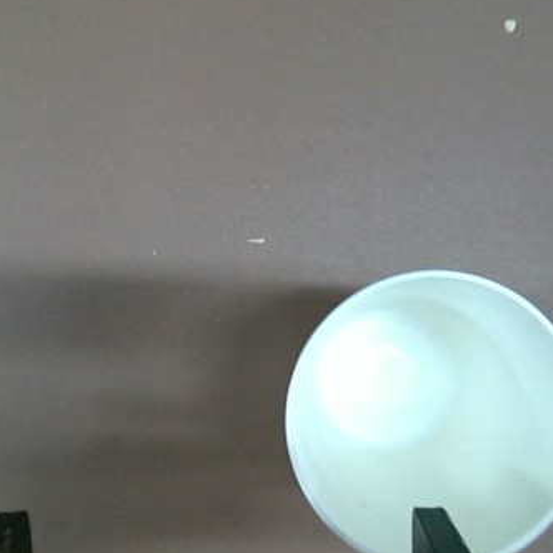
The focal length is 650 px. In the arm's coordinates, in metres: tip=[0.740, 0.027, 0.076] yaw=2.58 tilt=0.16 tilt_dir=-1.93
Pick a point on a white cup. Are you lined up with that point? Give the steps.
White cup: pixel (438, 390)
Where the gripper would land: (240, 451)
Gap right in the image ≈ 0.073 m
Gap up in the image ≈ 0.023 m
Image right, in the arm's axes = (cos(yaw), sin(yaw)) = (cos(2.58), sin(2.58)) = (-0.846, 0.533)
Image up, in the arm's axes = (-sin(yaw), cos(yaw)) = (-0.533, -0.846)
Move = gap right × image right + gap up × image up = 0.073 × (-0.846, 0.533) + 0.023 × (-0.533, -0.846) = (-0.074, 0.019) m
Target = tip + move = (0.740, 0.027) + (-0.074, 0.019) = (0.666, 0.046) m
Length of the move = √((-0.074)² + 0.019²) = 0.076 m
Lined up (within 0.02 m)? 0.076 ≥ 0.02, so no
